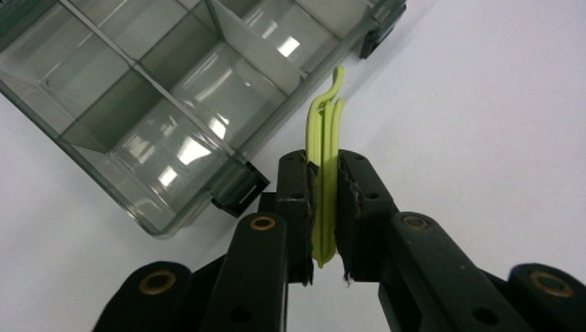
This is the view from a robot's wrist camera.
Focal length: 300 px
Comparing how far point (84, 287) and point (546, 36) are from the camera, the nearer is point (84, 287).
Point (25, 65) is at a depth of 0.170 m.
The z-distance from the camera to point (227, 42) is 0.177 m.
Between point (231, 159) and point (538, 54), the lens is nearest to point (231, 159).
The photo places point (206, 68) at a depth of 0.178 m.
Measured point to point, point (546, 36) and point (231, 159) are 0.210 m apart.
